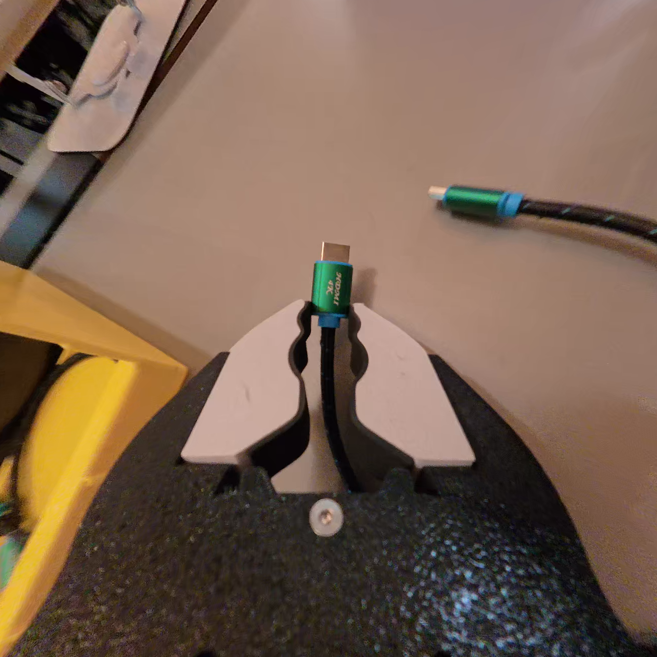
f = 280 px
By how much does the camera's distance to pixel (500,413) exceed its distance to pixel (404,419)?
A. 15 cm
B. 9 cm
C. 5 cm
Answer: C
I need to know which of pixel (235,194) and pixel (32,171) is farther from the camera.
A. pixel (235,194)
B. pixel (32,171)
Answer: B
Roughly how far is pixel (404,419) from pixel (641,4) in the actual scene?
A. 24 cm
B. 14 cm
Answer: A
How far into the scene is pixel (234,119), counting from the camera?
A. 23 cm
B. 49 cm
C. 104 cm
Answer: A
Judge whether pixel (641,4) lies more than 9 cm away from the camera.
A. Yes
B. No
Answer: A
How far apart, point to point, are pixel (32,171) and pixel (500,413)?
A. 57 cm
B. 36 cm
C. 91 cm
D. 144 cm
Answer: A
